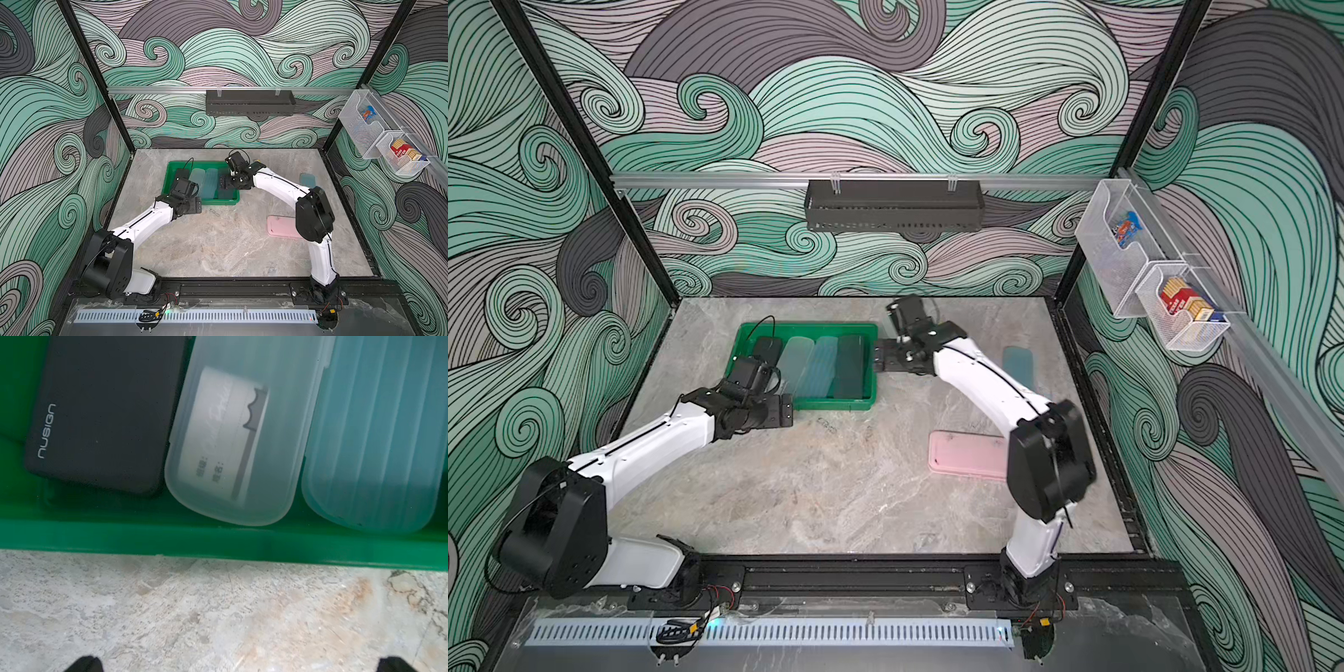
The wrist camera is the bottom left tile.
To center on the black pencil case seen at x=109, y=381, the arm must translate left.
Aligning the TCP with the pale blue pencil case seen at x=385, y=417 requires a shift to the right.
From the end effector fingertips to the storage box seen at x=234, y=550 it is 4.0 cm.
